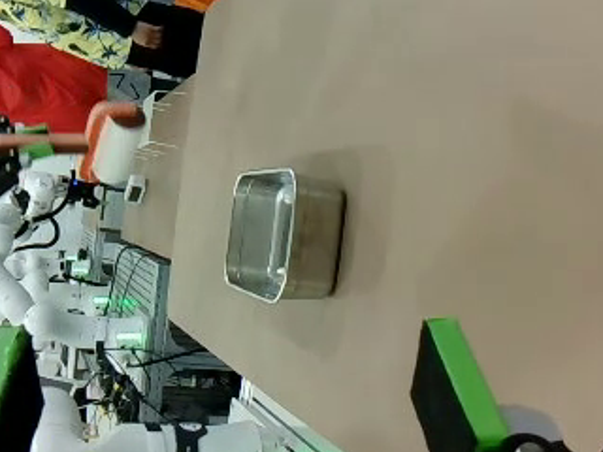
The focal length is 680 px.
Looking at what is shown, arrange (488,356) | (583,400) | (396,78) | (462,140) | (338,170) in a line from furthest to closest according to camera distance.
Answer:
1. (338,170)
2. (396,78)
3. (462,140)
4. (488,356)
5. (583,400)

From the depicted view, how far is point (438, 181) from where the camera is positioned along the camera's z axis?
506 mm

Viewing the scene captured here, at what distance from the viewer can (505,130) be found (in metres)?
0.44

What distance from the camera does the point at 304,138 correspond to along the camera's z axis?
29.51 inches

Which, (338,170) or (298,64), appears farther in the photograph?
(298,64)

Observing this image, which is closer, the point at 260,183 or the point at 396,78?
the point at 396,78

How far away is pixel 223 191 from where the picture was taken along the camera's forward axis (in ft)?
3.24

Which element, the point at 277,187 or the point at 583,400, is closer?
the point at 583,400

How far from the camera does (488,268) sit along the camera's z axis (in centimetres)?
44.1

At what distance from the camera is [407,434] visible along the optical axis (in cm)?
49.1

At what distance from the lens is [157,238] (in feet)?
7.19

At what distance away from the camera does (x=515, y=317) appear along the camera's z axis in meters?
0.41

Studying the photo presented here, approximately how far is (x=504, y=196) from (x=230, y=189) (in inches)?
22.83

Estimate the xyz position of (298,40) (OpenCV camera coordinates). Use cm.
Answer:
(-0.2, -21.9, 79.1)

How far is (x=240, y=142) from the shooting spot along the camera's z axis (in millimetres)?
955

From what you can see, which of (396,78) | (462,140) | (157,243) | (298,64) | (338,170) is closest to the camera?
(462,140)

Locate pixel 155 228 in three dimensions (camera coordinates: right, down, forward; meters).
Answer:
(-0.483, 0.013, 2.242)

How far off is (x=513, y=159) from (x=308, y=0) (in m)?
0.43

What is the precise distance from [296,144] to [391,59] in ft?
0.66

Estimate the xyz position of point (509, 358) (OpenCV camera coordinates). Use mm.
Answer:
(129, 83, 409)

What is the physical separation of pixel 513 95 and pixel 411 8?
6.59 inches

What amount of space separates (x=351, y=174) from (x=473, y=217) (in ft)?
0.63

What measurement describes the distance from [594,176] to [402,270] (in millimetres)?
200
